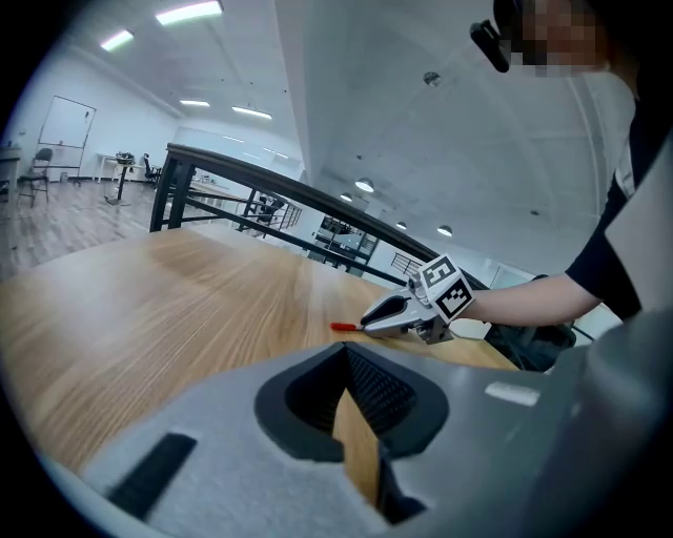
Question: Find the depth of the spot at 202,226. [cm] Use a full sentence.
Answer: The distance between the lens and the spot at 202,226 is 40.3 centimeters.

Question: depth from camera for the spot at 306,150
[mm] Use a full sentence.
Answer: The spot at 306,150 appears at a camera distance of 2929 millimeters.

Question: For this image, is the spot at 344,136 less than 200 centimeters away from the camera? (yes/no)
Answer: No.

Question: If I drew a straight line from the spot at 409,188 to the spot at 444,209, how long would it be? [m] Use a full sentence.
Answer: The distance of the spot at 409,188 from the spot at 444,209 is about 1.524 meters.

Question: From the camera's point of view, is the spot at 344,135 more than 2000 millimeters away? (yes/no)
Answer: Yes.

